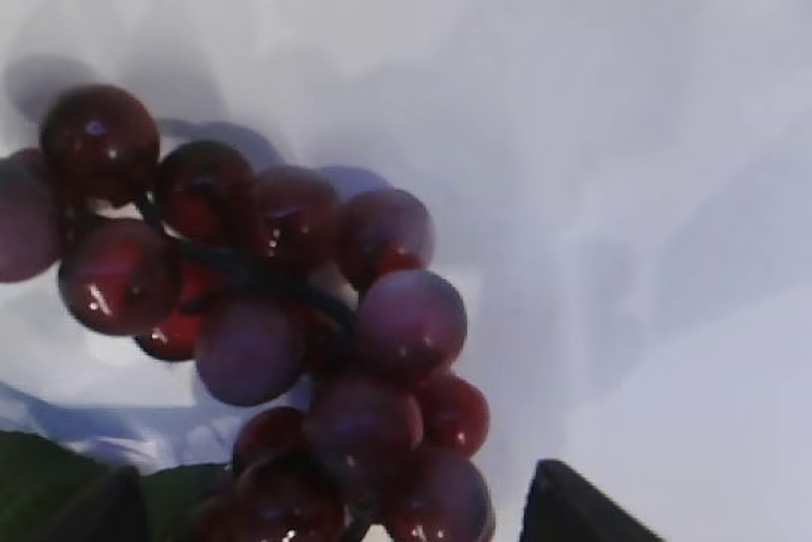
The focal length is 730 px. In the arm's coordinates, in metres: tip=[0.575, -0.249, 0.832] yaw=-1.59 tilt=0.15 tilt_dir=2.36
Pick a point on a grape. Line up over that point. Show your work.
Grape: pixel (306, 450)
Where the gripper would land: (329, 483)
Offset right in the image ≈ -0.004 m
Offset up in the image ≈ 0.008 m
Image right, in the arm's axes = (cos(yaw), sin(yaw)) = (cos(-1.59), sin(-1.59)) = (-0.019, -1.000)
Image up, in the arm's axes = (-sin(yaw), cos(yaw)) = (1.000, -0.019)
Move = offset right × image right + offset up × image up = -0.004 × (-0.019, -1.000) + 0.008 × (1.000, -0.019) = (0.008, 0.004) m
Goal = tip + move = (0.575, -0.249) + (0.008, 0.004) = (0.583, -0.245) m
Length of the move = √(0.008² + 0.004²) = 0.009 m
Already lined up (within 0.02 m)? 0.009 < 0.02, so yes
